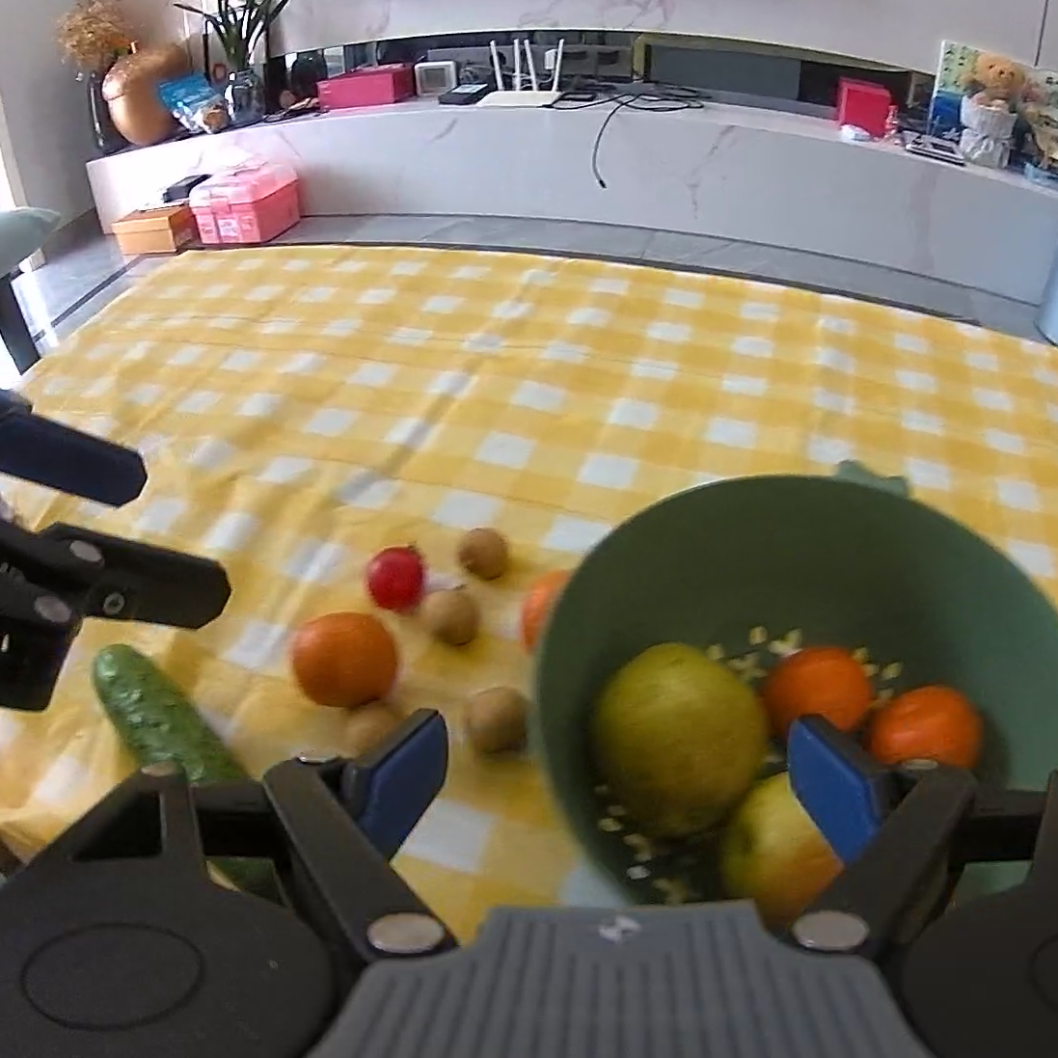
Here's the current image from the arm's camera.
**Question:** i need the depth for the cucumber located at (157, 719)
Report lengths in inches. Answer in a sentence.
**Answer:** The camera sees the cucumber located at (157, 719) at a depth of 10 in.

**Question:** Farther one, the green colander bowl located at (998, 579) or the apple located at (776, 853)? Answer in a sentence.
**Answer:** Between the green colander bowl located at (998, 579) and the apple located at (776, 853), the object deeper in the scene is the green colander bowl.

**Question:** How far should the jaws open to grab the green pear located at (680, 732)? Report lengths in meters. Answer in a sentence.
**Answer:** The span of the green pear located at (680, 732) from edge to edge is 0.06 m.

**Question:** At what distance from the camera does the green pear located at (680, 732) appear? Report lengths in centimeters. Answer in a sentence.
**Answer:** The green pear located at (680, 732) has a depth from the camera of 22 cm.

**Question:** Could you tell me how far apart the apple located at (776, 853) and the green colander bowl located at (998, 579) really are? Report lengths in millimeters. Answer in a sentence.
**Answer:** Measured point to point, the apple located at (776, 853) and the green colander bowl located at (998, 579) are 140 mm apart.

